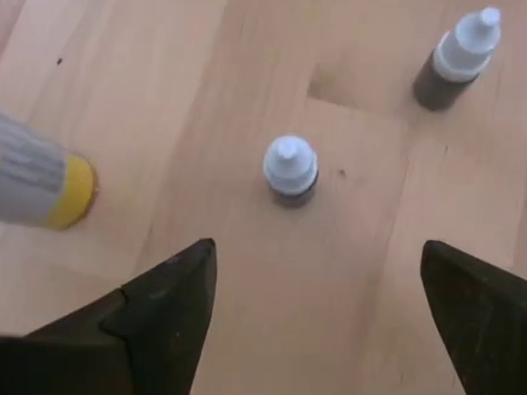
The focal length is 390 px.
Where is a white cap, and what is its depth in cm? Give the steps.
Position in the image: (468, 44)
Edge pixels: (454, 28), (488, 61)
Span in pixels = sqrt((488 - 454)**2 + (61 - 28)**2) = 47 px
Actual span ~ 1.6 cm
Depth = focal length * actual span / span in pixels = 390 * 1.6 / 47 = 13.3 cm
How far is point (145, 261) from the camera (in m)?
0.156
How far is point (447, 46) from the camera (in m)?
0.128
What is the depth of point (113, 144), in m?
0.166
